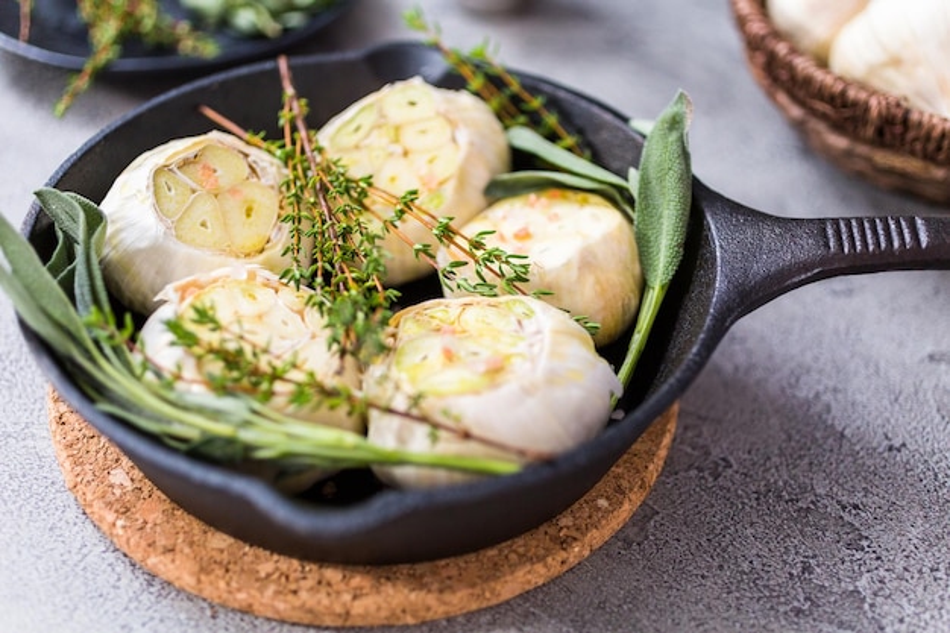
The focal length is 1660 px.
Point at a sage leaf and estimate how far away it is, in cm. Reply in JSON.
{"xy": [660, 216], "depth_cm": 40.4}
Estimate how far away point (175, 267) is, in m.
0.39
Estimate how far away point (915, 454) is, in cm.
42.3
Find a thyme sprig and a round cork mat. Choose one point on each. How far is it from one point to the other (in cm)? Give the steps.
Thyme sprig: pixel (351, 214), depth ~ 41.0 cm
Round cork mat: pixel (330, 580), depth ~ 36.4 cm
Offset across the image ~ 8.3 cm
Depth offset = 41.0 - 36.4 = 4.6 cm
Total distance = sqrt(offset across the image**2 + depth offset**2) = sqrt(8.3**2 + 4.6**2) = 9.5 cm
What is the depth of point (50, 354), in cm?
35.4
